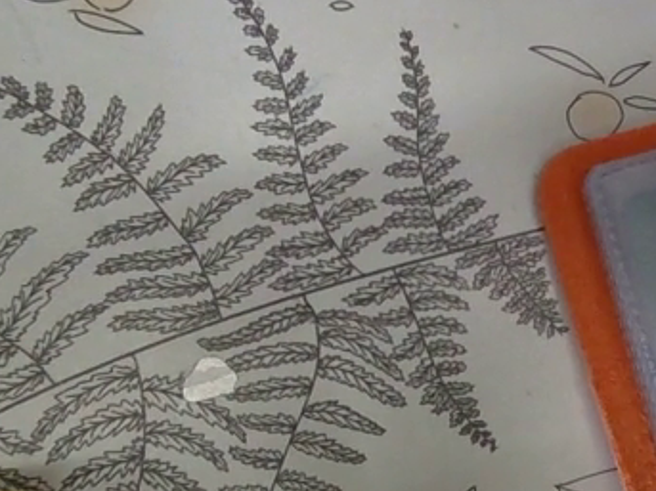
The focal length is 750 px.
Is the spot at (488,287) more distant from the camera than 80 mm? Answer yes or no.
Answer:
yes
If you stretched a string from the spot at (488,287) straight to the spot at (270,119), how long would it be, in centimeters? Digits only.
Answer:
4.0
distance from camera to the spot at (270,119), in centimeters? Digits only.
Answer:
10.9
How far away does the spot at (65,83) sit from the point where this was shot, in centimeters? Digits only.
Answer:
11.0
